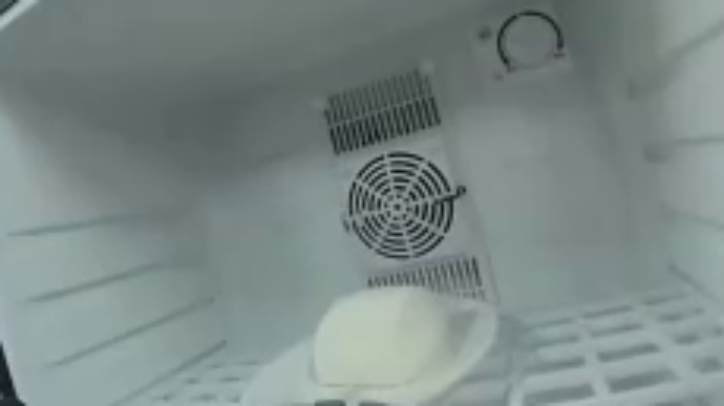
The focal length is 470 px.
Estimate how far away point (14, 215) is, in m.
0.242
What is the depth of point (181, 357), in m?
0.333
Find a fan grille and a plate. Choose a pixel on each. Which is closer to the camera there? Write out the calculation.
Fan grille: pixel (395, 203), depth ≈ 34.6 cm
Plate: pixel (467, 350), depth ≈ 21.8 cm
Comparison: 21.8 < 34.6
Closer to the camera: plate
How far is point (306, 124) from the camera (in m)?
0.378
